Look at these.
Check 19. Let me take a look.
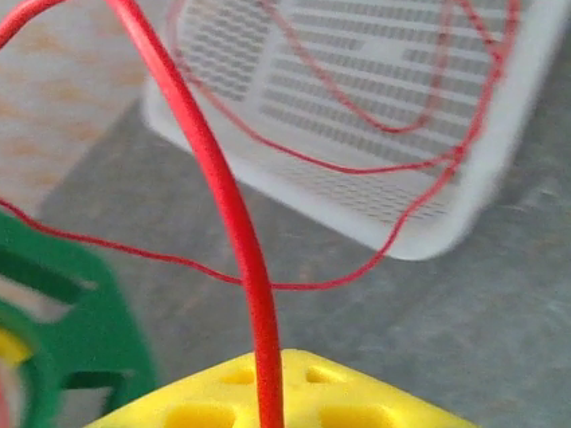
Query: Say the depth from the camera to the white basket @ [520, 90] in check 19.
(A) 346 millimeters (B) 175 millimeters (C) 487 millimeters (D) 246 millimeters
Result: (D)
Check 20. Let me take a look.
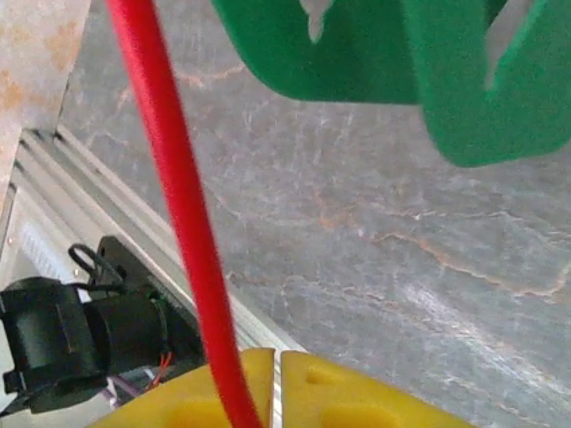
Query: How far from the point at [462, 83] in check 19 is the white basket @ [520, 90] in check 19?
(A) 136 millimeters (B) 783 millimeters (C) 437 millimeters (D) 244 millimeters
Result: (A)
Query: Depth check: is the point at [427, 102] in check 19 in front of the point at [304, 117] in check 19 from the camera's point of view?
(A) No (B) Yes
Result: (B)
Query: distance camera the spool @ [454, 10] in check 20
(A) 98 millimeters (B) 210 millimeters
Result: (A)
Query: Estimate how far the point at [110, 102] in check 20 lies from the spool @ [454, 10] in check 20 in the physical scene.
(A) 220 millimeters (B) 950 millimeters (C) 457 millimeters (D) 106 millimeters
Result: (C)
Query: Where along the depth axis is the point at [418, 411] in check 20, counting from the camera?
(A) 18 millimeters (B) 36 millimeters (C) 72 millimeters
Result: (C)
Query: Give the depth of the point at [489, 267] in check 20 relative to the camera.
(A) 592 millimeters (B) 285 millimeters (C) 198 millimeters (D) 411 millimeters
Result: (B)
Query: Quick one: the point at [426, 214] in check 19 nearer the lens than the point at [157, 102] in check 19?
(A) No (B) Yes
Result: (B)
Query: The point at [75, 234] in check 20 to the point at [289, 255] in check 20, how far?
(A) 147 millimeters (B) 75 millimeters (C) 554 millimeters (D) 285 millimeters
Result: (D)
